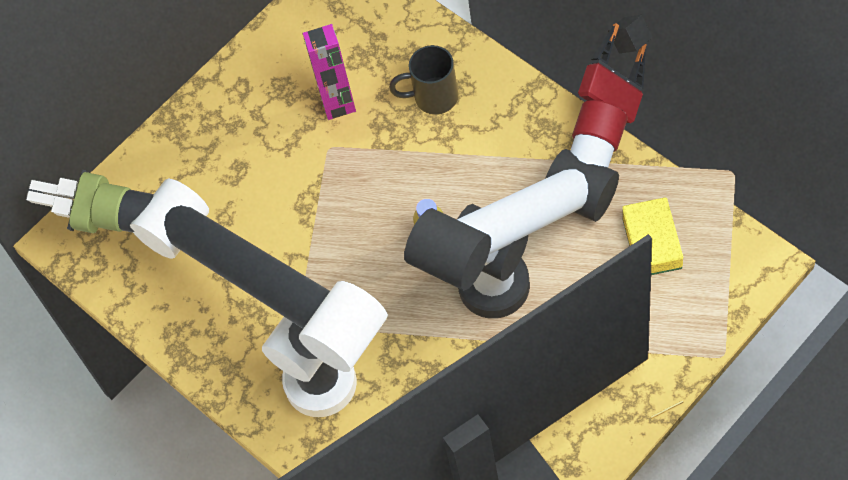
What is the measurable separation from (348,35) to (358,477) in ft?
3.100

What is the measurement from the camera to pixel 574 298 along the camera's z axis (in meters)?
2.155

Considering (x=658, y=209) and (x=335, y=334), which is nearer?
(x=335, y=334)

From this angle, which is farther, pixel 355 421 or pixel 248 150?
pixel 248 150

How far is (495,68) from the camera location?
2825 mm

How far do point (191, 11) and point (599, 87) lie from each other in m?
0.655

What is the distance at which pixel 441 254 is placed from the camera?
2321mm

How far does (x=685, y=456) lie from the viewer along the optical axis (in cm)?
315.5

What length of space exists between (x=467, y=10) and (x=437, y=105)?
915mm

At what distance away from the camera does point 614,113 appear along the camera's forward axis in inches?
104.53

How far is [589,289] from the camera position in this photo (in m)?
2.162

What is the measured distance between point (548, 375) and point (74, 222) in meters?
0.778

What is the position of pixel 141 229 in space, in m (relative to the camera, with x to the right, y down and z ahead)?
(-0.416, -0.015, 2.578)

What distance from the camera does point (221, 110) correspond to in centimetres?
284.1

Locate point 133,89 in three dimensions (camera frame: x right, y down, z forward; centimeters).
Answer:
(-46.0, -23.8, 276.7)

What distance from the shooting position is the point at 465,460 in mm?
2282

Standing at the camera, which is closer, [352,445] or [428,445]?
[352,445]
